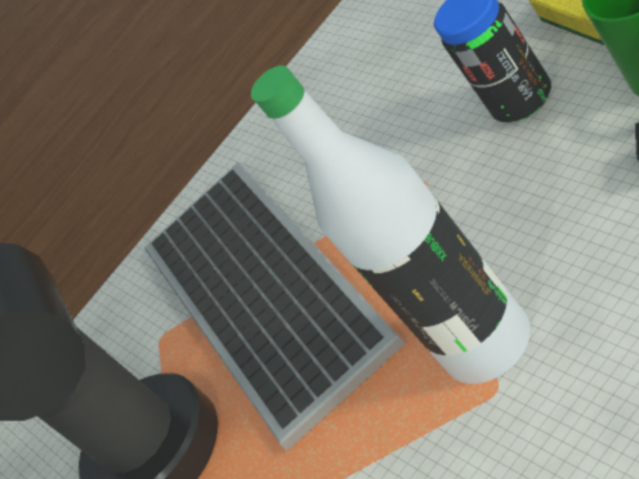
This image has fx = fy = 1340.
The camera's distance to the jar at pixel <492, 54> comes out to 44.4 in.
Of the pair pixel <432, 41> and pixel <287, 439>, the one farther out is pixel <432, 41>.
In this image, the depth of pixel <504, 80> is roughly 45.2 in.
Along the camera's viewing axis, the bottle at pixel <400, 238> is 35.9 in out.
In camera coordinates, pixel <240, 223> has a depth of 50.9 in.
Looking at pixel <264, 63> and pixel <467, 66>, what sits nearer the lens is pixel <467, 66>.
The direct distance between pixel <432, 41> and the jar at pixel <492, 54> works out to 8.4 in.
